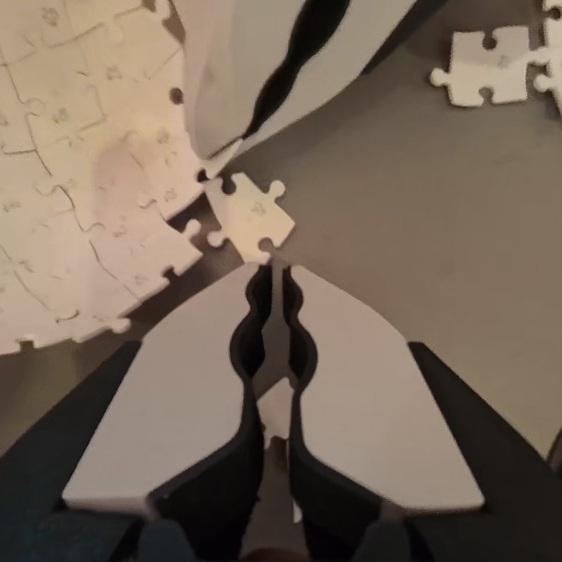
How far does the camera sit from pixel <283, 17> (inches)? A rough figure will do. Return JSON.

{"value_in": 5}

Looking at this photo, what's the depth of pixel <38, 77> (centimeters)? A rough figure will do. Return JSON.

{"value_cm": 14}

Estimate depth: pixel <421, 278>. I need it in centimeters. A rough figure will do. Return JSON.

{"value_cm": 16}

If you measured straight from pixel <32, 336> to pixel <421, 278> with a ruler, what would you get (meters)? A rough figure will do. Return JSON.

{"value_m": 0.13}

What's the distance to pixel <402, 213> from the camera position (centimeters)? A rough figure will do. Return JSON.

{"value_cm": 16}

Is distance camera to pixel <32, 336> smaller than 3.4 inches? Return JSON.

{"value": false}

